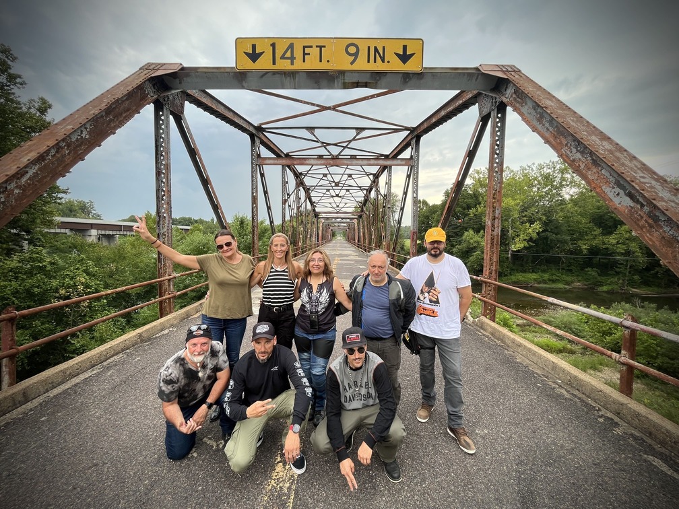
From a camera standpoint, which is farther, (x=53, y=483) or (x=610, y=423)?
(x=610, y=423)

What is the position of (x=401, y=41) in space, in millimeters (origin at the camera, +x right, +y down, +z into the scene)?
(924, -3194, 4262)

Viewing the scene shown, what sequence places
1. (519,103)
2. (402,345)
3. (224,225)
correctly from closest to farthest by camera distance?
(519,103), (402,345), (224,225)

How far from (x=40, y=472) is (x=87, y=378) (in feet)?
5.20

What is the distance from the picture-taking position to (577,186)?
32438 mm

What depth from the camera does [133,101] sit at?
401 cm

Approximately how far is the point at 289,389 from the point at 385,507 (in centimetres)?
121

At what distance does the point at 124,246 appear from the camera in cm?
2453

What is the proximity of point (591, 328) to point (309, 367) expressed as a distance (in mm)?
9197

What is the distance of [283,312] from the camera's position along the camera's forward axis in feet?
9.53

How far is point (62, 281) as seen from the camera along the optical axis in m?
11.2

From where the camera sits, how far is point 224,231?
10.1 ft

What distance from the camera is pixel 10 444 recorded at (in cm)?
242

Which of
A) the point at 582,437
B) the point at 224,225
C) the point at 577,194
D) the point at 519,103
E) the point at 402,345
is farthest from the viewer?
the point at 577,194

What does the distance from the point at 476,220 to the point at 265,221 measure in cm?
2592

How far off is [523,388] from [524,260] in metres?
34.7

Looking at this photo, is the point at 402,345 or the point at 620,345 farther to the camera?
the point at 620,345

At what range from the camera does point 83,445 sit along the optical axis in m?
2.45

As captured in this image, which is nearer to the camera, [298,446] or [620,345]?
[298,446]

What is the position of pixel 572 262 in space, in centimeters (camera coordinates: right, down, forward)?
(2565, 93, 3134)

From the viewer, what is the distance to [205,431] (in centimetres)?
272

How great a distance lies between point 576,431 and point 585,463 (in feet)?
1.40

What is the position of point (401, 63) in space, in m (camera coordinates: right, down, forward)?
(0.93, -2.88, 4.29)
